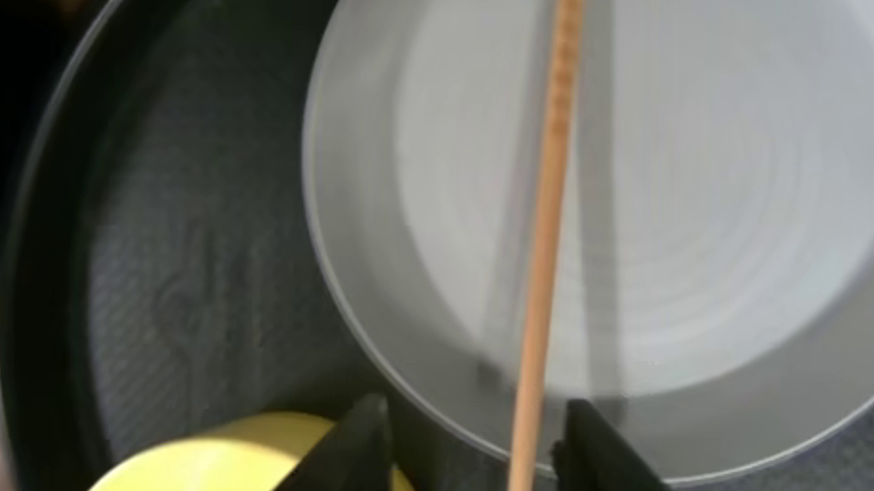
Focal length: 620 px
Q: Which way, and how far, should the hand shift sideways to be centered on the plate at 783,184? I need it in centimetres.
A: Right: 9.3 cm
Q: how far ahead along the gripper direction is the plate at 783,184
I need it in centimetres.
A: Around 9.8 cm
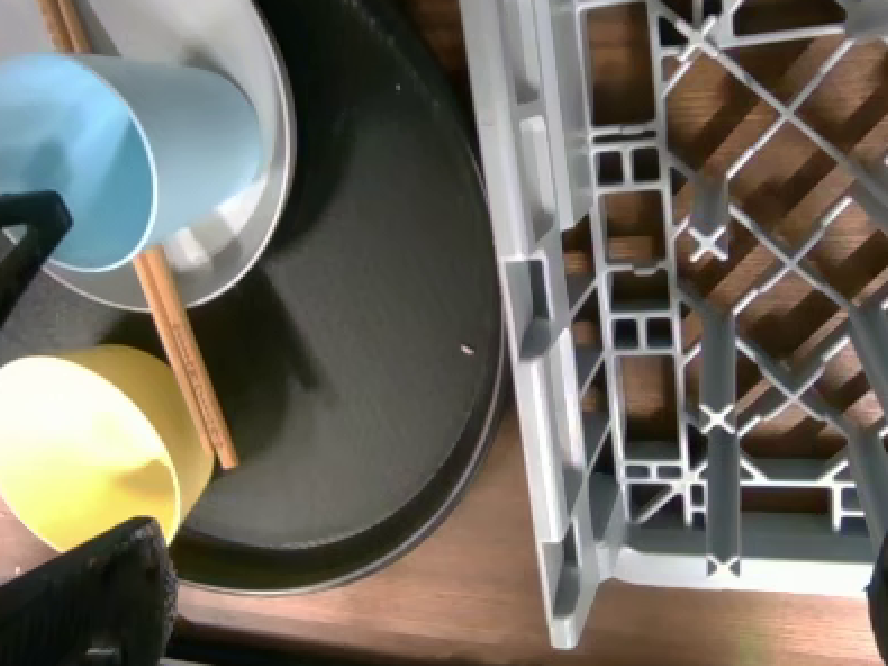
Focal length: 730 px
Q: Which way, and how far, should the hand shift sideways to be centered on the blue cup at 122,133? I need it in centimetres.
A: Left: 14.1 cm
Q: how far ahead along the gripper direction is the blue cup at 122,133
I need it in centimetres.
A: Around 18.5 cm
